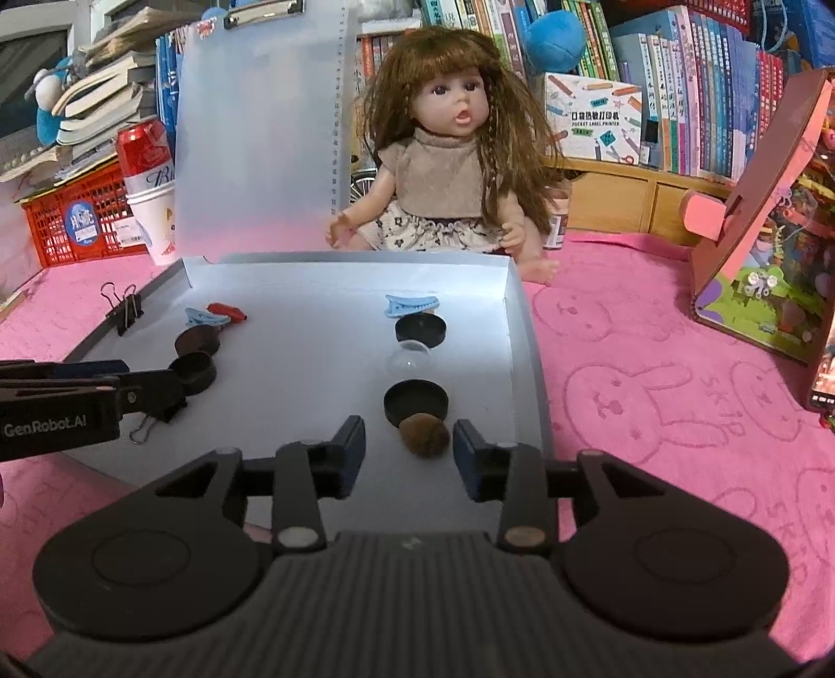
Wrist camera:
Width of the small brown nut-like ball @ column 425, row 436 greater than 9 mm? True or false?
true

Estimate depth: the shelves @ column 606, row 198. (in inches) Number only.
15.1

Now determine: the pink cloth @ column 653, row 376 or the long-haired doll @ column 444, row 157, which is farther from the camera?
long-haired doll

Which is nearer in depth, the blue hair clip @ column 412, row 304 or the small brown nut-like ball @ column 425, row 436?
small brown nut-like ball

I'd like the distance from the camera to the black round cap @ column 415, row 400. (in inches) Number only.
8.0

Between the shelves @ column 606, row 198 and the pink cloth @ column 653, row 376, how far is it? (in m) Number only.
0.253

